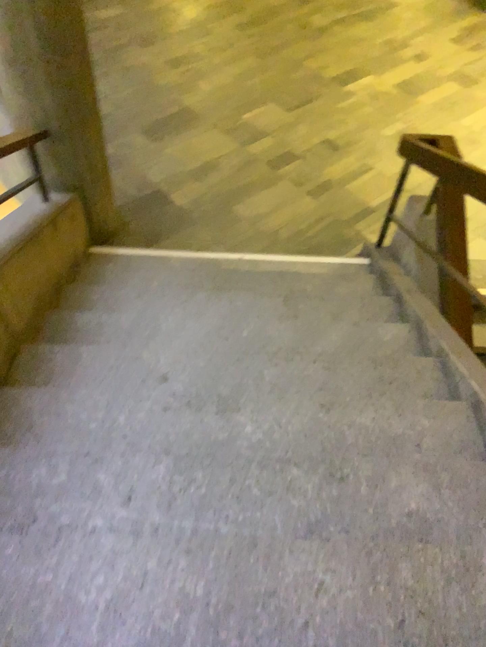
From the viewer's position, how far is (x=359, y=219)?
4.26m

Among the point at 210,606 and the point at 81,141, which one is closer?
the point at 210,606

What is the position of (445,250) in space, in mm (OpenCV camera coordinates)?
(1004, -329, 2648)

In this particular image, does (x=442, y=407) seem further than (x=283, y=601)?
Yes

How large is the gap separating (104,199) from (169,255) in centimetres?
57

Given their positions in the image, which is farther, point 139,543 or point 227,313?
point 227,313

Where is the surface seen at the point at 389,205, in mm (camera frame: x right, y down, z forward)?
(1001, -760, 3635)

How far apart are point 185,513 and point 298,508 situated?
0.36 meters

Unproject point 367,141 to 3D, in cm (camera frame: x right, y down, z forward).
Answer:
(116, -163, 497)

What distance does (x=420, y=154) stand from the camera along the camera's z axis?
301 centimetres

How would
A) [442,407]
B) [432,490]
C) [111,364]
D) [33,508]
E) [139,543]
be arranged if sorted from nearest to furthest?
[139,543], [33,508], [432,490], [442,407], [111,364]

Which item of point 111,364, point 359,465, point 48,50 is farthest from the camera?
point 48,50

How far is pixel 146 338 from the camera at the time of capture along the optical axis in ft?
8.84

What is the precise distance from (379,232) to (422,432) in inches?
86.5

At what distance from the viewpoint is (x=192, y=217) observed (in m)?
4.19

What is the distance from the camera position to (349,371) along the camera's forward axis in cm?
245

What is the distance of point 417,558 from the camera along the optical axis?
4.90 feet

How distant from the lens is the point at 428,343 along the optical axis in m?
2.69

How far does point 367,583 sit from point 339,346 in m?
1.38

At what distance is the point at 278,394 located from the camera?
2.26 meters

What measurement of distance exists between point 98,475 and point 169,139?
12.2 ft

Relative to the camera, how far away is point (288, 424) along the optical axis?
208cm

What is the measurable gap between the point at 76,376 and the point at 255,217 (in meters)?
2.33
